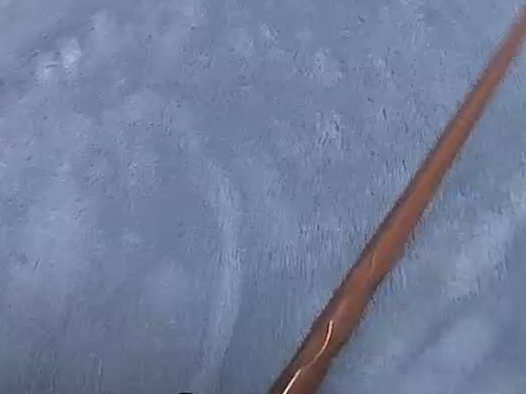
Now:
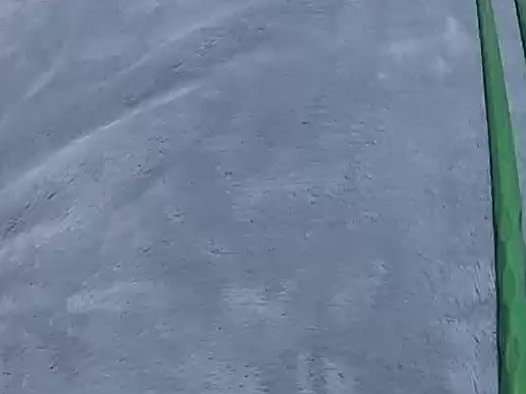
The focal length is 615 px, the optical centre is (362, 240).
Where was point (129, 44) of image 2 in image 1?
[345, 229]
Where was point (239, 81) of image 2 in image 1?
out of view
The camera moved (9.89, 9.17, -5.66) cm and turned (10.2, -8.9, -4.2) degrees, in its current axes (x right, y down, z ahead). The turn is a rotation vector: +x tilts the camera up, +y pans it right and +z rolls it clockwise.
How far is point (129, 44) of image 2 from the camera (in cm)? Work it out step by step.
In image 1: (345, 229)
Lens distortion: too large to triangulate
Estimated depth ≈ 19.6 cm
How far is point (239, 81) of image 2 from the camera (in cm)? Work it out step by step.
In image 1: out of view, so can't triangulate
Estimated depth ≈ 18.5 cm
